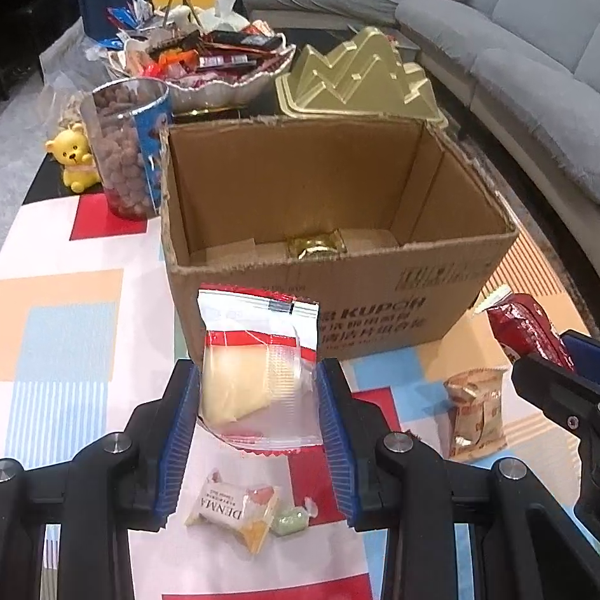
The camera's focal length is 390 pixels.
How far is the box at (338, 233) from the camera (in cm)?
32.5
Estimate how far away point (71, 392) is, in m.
0.308
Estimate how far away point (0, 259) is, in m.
0.405
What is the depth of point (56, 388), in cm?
30.9
